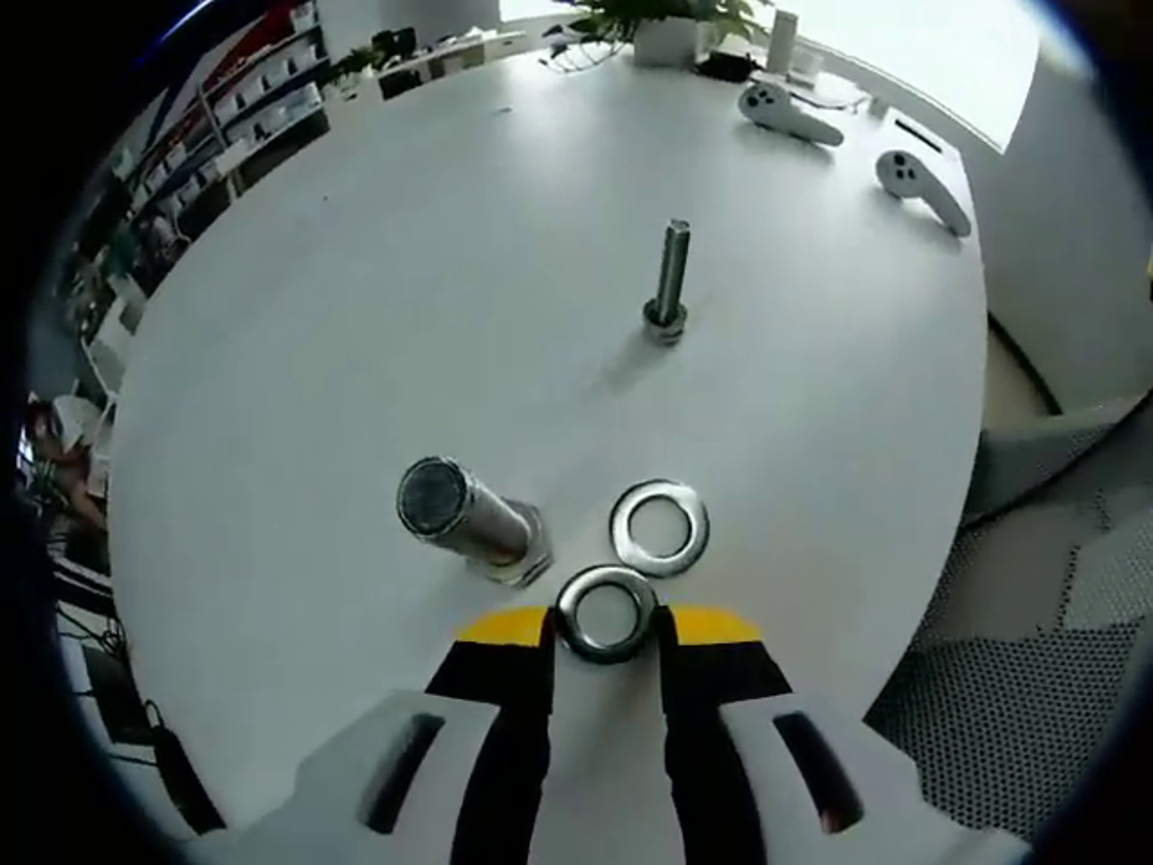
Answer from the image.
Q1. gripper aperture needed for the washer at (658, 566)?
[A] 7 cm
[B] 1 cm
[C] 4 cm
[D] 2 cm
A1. [C]

